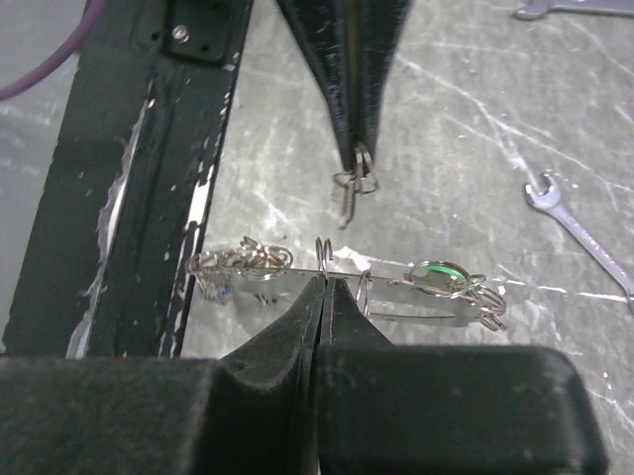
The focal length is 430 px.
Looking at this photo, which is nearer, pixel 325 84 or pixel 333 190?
pixel 325 84

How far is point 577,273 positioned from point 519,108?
16.3 centimetres

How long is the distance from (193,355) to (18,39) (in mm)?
283

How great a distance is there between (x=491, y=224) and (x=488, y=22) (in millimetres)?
201

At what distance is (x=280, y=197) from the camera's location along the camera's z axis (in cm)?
35.6

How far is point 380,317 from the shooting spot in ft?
1.152

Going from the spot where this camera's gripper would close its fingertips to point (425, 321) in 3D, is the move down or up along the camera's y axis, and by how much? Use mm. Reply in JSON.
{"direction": "down", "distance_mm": 52}

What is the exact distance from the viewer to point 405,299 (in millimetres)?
355

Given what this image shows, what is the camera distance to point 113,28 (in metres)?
0.357

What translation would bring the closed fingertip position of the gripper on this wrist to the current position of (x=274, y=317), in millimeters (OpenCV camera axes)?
(-37, 44, 191)

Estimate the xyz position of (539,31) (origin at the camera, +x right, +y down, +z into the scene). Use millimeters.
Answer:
(221, -206, 410)

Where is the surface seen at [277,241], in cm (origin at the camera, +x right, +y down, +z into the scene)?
(-3.1, 0.4, 35.0)

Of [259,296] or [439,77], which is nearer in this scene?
[259,296]

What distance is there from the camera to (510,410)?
30mm

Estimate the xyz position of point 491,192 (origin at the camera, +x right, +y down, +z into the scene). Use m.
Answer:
(0.158, -0.041, 0.377)

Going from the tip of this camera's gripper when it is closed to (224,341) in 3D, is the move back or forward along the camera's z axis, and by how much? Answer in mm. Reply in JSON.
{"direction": "forward", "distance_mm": 184}

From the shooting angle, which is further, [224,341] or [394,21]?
[224,341]

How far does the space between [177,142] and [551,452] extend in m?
0.359

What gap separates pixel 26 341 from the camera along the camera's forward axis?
31.5 centimetres

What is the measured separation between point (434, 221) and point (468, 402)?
350 millimetres

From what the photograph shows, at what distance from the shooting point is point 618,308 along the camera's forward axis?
37.4 centimetres

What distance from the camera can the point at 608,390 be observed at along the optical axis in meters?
0.361

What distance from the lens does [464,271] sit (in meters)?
0.358

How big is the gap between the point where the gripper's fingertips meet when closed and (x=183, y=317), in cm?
21.6

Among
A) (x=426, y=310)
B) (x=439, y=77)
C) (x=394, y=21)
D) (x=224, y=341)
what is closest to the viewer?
(x=394, y=21)

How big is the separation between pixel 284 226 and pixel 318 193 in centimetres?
3.9

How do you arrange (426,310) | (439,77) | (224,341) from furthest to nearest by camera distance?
(439,77), (426,310), (224,341)
